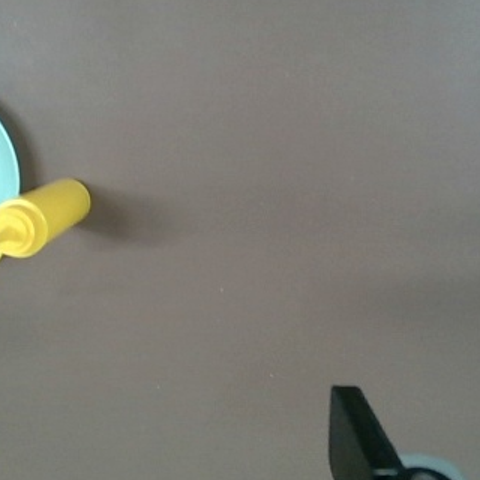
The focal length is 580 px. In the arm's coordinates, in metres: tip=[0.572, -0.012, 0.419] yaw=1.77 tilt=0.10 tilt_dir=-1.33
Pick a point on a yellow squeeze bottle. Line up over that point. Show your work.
Yellow squeeze bottle: at (38, 218)
Going straight down, the gripper lands at: (229, 196)
Offset right in the image: about -0.143 m
Offset up in the image: about 0.001 m
Image right, in the arm's axes = (cos(yaw), sin(yaw)) = (cos(1.77), sin(1.77)) = (-0.198, 0.980)
Image up, in the arm's axes = (-sin(yaw), cos(yaw)) = (-0.980, -0.198)
Move = offset right * image right + offset up * image up = -0.143 * (-0.198, 0.980) + 0.001 * (-0.980, -0.198) = (0.027, -0.140) m
Target = tip + move = (0.572, -0.012) + (0.027, -0.140) = (0.599, -0.152) m
Distance to move = sqrt(0.027^2 + (-0.140)^2) = 0.143 m
Already lined up (within 0.02 m)? 0.143 >= 0.02, so no
